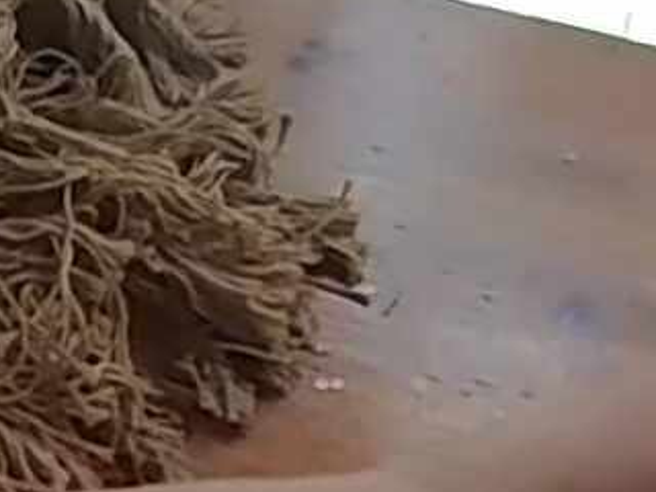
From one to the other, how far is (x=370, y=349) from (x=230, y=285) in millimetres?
64

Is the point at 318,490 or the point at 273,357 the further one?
the point at 273,357

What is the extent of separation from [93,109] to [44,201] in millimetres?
99

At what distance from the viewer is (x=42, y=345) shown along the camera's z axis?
40.8 cm

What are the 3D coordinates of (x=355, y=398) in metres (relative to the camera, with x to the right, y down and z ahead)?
(0.009, 0.055, 0.478)

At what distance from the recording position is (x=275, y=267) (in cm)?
48.1

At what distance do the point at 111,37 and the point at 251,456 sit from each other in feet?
0.634

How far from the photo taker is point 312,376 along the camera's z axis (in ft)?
1.571

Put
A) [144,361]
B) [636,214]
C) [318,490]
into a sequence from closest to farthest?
[318,490]
[144,361]
[636,214]

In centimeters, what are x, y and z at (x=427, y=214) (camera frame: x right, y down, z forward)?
(4.0, -1.3, 54.5)

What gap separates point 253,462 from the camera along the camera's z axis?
453mm

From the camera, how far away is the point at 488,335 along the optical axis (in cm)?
50.8

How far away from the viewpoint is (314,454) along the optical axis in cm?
46.1

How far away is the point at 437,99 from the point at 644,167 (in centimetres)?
9.2

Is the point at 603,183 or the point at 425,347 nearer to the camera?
the point at 425,347

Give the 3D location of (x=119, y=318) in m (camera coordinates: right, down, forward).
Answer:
(-0.072, 0.026, 0.445)

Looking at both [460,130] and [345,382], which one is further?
[460,130]

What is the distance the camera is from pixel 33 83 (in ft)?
1.717

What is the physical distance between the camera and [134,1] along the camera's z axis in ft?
1.926

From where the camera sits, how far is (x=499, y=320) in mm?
514

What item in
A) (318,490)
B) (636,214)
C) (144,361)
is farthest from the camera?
(636,214)

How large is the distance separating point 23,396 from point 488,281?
0.205 metres

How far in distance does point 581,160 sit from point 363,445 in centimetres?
18.4
